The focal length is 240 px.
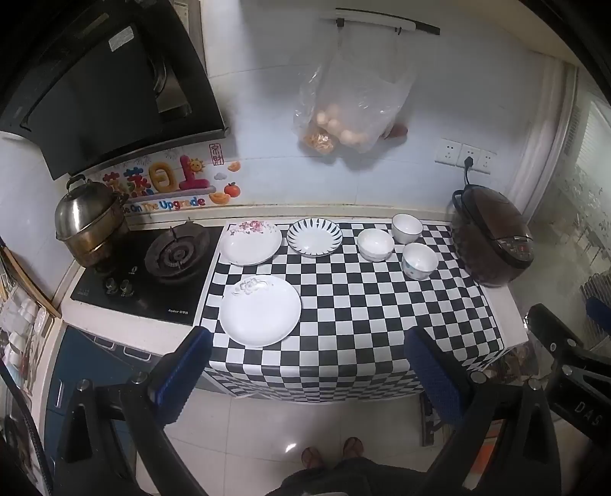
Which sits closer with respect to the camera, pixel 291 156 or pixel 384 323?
pixel 384 323

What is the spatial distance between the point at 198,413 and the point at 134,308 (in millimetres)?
840

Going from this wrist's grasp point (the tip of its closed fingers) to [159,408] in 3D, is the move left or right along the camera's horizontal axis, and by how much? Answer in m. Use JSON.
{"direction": "left", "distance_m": 0.053}

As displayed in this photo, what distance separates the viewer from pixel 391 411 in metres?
1.04

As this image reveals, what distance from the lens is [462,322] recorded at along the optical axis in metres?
0.55

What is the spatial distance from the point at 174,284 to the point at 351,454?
109.1cm

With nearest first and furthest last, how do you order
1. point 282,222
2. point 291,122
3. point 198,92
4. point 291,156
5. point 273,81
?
point 198,92, point 273,81, point 291,122, point 291,156, point 282,222

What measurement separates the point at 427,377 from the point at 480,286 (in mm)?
745

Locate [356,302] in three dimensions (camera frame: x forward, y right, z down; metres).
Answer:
(0.615, 0.132, 0.117)

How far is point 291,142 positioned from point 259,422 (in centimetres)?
130.2

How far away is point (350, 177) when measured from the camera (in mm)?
750

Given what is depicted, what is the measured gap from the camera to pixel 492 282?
574mm

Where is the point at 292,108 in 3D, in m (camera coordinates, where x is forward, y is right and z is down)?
(0.577, -0.044, -0.435)

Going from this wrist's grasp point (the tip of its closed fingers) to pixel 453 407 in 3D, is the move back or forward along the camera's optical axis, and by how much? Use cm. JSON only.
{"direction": "back", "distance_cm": 6.7}

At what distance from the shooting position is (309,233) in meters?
0.80

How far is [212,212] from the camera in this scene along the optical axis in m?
0.86

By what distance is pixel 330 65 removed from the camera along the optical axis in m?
0.45

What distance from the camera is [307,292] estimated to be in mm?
640

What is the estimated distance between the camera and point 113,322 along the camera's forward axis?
1.804 feet

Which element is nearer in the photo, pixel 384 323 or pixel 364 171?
pixel 384 323

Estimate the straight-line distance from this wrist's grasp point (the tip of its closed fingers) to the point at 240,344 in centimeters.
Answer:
47.5

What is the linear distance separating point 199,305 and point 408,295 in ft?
1.93

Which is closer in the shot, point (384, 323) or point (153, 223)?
point (384, 323)

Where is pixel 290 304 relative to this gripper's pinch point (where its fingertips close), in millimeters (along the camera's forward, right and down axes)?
(475, -44, 85)

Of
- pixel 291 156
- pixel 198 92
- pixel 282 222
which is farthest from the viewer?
pixel 282 222

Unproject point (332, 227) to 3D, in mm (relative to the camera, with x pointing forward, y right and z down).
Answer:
(809, 87, -108)

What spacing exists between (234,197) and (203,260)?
0.27 meters
